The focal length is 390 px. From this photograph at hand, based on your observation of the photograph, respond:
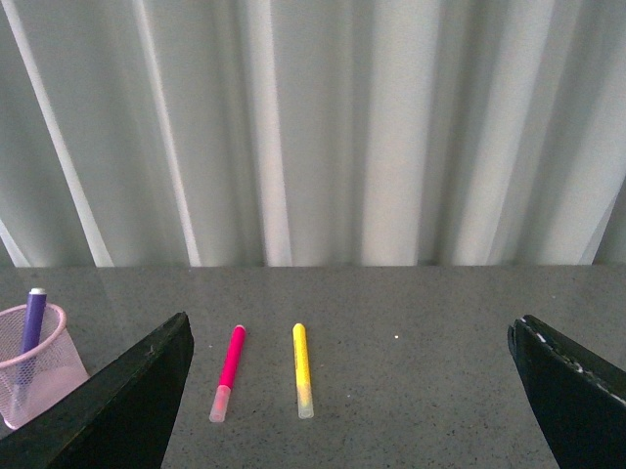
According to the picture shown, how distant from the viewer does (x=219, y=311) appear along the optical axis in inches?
21.92

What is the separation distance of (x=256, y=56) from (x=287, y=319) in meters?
0.347

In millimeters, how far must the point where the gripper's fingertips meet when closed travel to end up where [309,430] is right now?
333

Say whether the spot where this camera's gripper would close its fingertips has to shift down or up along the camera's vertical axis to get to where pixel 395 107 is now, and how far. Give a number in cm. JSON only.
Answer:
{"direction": "up", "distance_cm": 20.0}

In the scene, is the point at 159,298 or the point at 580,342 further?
the point at 159,298

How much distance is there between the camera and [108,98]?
0.552 metres

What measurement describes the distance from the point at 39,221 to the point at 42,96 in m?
0.238

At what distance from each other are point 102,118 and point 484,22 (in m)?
0.539

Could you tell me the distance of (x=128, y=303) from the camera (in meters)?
0.575

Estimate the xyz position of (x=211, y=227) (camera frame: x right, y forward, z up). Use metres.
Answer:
(-0.168, 0.643, 0.020)

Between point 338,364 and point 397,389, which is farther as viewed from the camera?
point 338,364

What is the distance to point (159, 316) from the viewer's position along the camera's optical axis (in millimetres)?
549

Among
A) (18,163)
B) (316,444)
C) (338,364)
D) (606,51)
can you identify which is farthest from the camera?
(18,163)

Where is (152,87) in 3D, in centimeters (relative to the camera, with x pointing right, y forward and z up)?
(-21.5, 51.5, 20.3)

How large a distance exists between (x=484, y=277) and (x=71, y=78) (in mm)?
662

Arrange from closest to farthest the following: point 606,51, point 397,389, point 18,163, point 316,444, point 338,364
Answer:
point 316,444
point 397,389
point 338,364
point 606,51
point 18,163

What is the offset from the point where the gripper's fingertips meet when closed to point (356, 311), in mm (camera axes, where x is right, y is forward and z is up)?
(53, 449, -79)

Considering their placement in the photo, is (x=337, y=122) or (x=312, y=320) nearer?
(x=312, y=320)

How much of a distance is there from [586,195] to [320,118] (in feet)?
1.370

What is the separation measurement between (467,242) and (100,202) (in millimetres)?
590

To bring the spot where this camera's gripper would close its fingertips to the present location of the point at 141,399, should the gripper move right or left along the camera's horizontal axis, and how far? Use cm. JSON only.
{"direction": "left", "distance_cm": 4.2}

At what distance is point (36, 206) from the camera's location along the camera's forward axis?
634mm

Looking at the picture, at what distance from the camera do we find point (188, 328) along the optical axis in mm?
99

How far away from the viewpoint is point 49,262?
0.682 m

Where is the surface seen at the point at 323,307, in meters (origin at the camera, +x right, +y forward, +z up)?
(0.014, 0.558, -0.097)

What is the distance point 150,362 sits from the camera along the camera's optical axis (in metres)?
0.079

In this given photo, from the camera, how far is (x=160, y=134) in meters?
0.553
